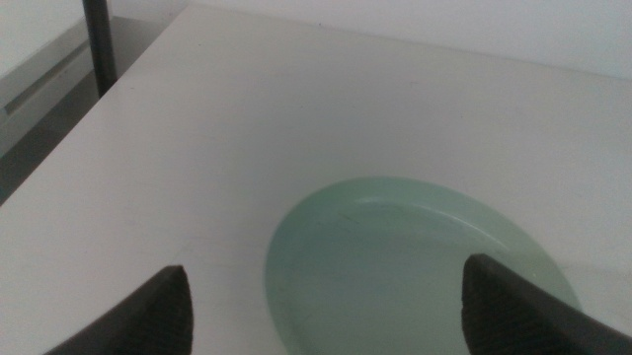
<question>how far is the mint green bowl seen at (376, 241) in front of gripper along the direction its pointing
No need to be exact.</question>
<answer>6 in.</answer>
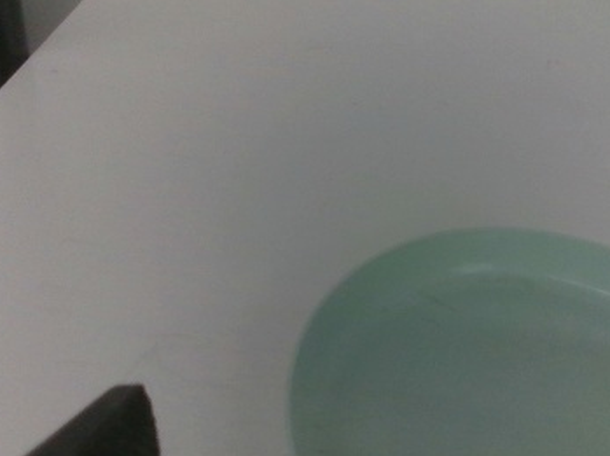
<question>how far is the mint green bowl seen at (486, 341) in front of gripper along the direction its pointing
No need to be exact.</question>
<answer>6 in.</answer>
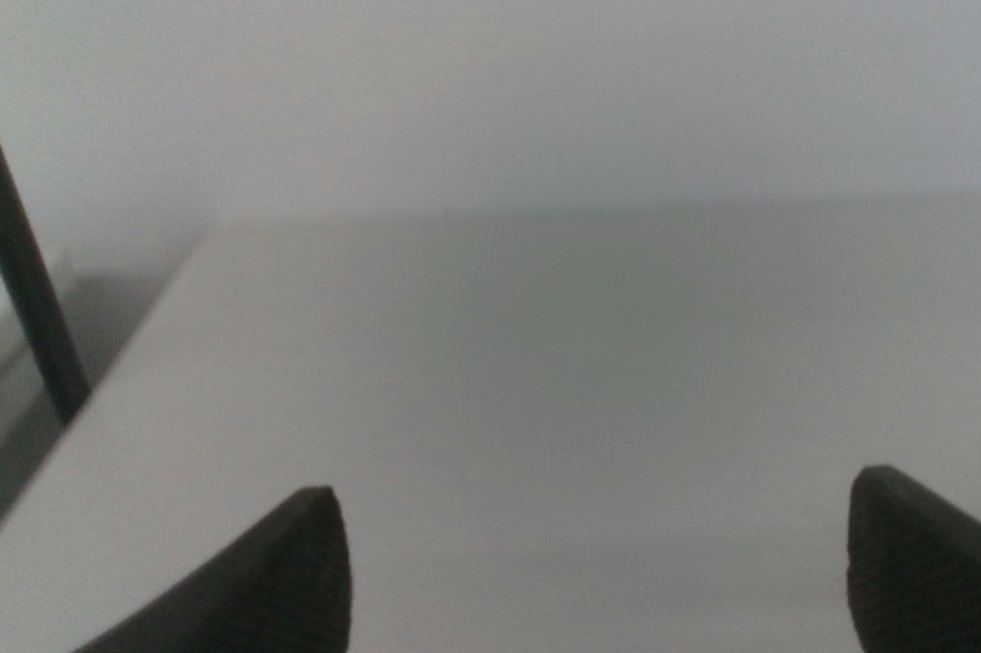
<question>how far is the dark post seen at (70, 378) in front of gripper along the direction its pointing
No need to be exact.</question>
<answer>11 in.</answer>
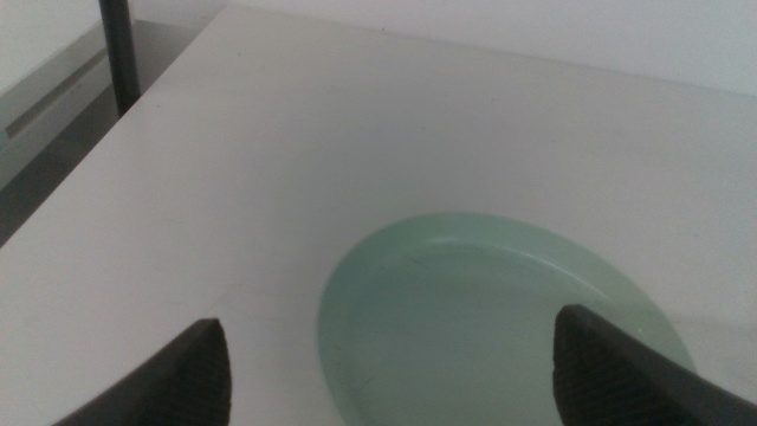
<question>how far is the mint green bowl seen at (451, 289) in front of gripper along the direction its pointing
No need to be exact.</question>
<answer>6 in.</answer>
